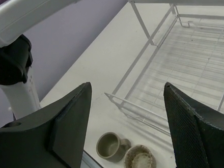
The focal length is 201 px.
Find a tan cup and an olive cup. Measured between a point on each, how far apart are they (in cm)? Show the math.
Tan cup: at (139, 162), depth ≈ 48.8 cm
Olive cup: at (110, 145), depth ≈ 53.6 cm
Offset in the image plane ≈ 7.9 cm
Depth offset = 53.6 − 48.8 = 4.8 cm
Total distance = √(offset in the image plane² + depth offset²) = √(7.9² + 4.8²) = 9.2 cm
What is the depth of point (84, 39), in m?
0.963
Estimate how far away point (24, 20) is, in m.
0.309
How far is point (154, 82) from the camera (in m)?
0.633
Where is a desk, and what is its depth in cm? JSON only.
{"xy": [104, 67], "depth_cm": 79.2}
